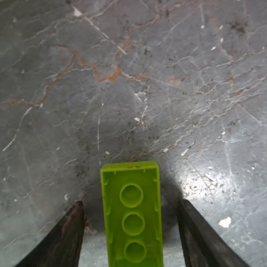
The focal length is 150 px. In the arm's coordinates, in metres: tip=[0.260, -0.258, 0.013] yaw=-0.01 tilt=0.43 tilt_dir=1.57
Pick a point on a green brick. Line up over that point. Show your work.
Green brick: at (132, 215)
Where the gripper would land: (130, 213)
Error right in the image ≈ 0.002 m
Error up in the image ≈ 0.003 m
Image right, in the arm's axes = (cos(yaw), sin(yaw)) = (cos(-0.01), sin(-0.01)) = (1.000, -0.010)
Image up, in the arm's axes = (-sin(yaw), cos(yaw)) = (0.010, 1.000)
Move = error right × image right + error up × image up = 0.002 × (1.000, -0.010) + 0.003 × (0.010, 1.000) = (0.002, 0.003) m
Target = tip + move = (0.260, -0.258) + (0.002, 0.003) = (0.262, -0.255) m
Distance to move = √(0.002² + 0.003²) = 0.004 m
Already lined up (within 0.02 m)? 0.004 < 0.02, so yes
